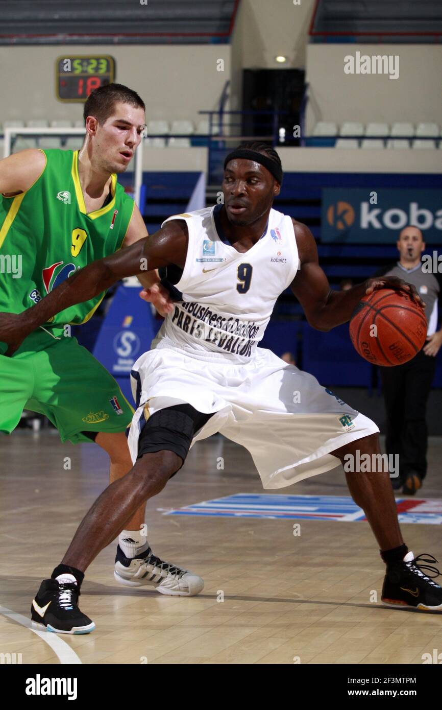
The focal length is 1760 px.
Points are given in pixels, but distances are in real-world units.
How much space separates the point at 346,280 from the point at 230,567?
18.6 m

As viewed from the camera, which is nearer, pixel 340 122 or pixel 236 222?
pixel 236 222

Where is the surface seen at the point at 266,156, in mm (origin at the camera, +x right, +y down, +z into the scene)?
(174, -764, 6770)

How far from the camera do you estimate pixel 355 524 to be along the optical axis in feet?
34.7

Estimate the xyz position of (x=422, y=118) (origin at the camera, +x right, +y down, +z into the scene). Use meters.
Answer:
(3.82, -4.47, 33.25)

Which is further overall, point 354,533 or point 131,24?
point 131,24

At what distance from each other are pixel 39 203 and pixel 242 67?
29482 mm

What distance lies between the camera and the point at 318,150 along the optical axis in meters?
30.5

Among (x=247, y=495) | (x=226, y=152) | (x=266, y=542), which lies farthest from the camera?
(x=226, y=152)

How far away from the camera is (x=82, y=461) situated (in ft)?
56.2

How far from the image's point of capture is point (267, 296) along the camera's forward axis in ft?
22.9

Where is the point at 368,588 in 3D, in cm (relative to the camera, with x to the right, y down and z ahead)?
(62, 98, 736)

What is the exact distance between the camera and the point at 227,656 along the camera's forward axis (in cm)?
527

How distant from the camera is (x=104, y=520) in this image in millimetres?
5766

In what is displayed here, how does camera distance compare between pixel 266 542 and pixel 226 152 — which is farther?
pixel 226 152

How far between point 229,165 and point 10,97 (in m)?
29.5

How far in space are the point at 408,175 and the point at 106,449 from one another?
70.7ft

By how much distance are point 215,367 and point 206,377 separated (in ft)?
0.40

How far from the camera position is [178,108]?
34.8 meters

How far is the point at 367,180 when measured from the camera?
2889 centimetres

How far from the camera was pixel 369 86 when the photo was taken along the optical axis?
111 feet

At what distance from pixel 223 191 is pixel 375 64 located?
27.8 metres

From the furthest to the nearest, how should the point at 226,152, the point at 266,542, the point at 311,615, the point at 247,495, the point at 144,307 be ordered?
the point at 226,152 → the point at 144,307 → the point at 247,495 → the point at 266,542 → the point at 311,615
